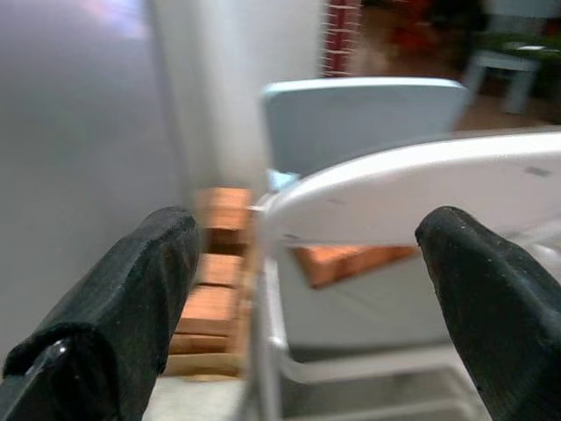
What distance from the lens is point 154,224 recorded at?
8.5cm

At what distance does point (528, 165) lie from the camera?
0.732 feet

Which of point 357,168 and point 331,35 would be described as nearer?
point 357,168

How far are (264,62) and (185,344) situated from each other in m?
0.723

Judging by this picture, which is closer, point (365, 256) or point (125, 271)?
point (125, 271)

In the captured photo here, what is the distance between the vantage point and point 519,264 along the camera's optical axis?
0.069 metres

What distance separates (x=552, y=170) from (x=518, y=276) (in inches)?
8.44

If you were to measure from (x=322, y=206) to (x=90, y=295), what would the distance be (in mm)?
193

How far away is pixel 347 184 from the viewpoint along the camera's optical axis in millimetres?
224

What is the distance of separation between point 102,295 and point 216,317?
0.754 metres

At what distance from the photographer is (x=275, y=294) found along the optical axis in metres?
0.489

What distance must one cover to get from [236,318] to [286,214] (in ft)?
2.167

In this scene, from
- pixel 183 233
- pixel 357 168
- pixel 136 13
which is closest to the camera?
pixel 183 233

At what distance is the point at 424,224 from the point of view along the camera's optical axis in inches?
3.97

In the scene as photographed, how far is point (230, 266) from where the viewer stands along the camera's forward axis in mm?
860

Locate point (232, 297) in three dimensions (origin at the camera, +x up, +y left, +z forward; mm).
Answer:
(-214, 109, 818)

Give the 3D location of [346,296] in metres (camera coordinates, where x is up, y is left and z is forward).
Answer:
(-0.137, -0.102, 0.535)

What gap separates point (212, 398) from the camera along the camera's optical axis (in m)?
0.811

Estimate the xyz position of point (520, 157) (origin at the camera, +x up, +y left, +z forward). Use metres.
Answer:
(0.030, -0.150, 0.217)

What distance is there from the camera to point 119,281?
0.063m

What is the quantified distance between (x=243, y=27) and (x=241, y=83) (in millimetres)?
138

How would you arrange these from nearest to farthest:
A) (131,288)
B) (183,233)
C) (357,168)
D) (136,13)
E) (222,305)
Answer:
(131,288) < (183,233) < (357,168) < (136,13) < (222,305)

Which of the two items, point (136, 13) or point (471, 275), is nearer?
point (471, 275)
